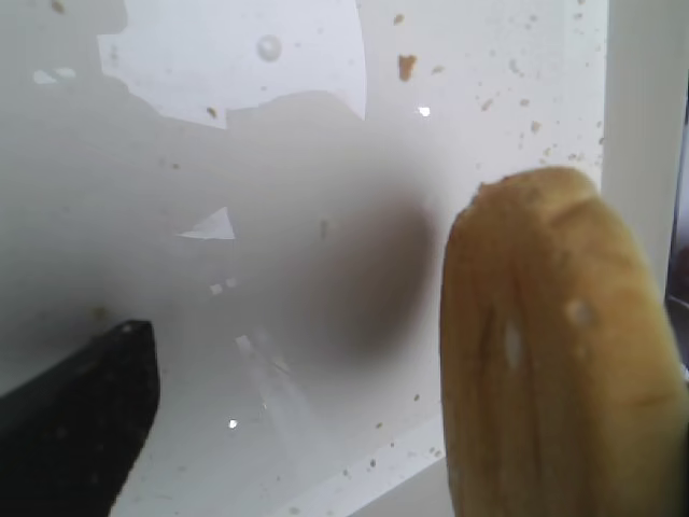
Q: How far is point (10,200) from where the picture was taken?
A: 11.4 cm
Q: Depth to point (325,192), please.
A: 14.8 cm
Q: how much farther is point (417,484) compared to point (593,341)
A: 13.3 cm
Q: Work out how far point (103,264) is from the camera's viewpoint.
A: 12.8 cm
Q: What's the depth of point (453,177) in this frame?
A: 16.7 cm
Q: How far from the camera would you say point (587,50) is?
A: 17.4 cm
